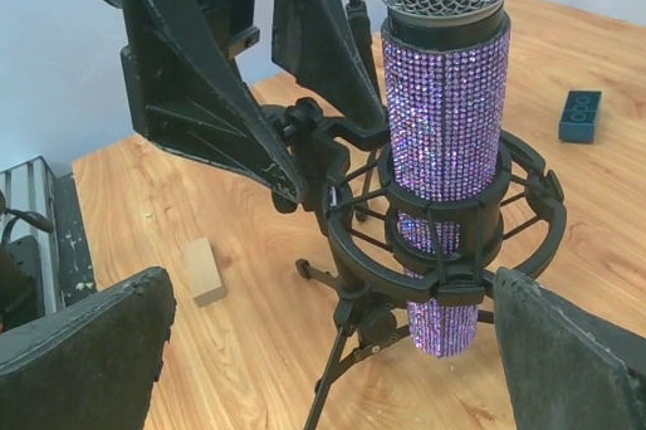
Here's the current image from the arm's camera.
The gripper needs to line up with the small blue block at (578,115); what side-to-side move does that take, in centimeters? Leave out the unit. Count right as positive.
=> 22.4
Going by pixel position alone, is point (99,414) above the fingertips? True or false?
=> false
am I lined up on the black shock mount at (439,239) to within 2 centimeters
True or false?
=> false
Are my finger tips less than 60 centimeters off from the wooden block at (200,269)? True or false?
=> true
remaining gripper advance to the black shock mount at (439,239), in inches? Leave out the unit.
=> 1.8
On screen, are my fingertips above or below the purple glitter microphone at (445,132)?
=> below
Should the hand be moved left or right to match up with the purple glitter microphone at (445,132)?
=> right
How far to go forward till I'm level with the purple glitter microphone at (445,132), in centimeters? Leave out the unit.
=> 5.5
